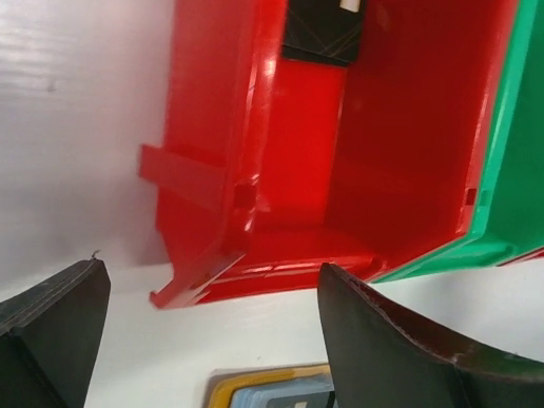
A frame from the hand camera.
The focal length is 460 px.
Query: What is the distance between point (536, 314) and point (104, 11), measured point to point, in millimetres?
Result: about 459 millimetres
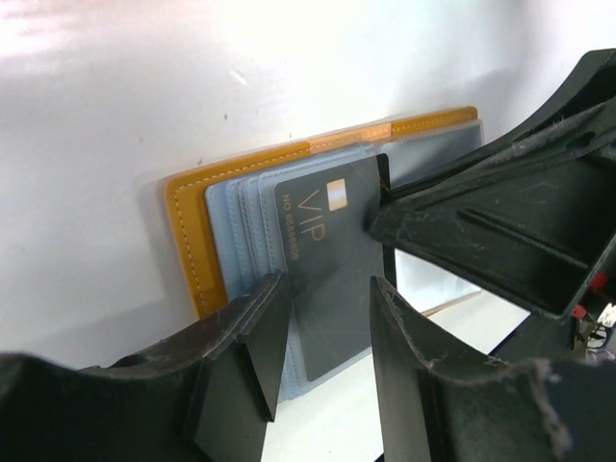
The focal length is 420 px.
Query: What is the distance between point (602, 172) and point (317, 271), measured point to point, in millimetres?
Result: about 110 millimetres
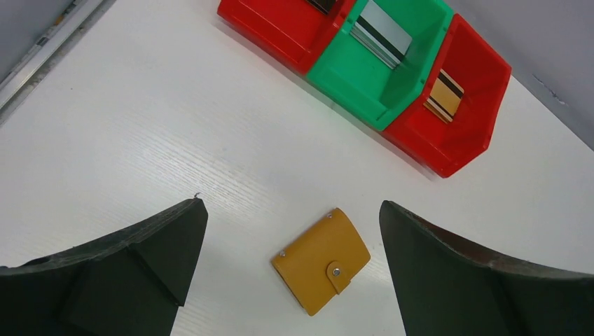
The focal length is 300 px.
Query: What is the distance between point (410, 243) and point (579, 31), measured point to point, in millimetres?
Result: about 614 millimetres
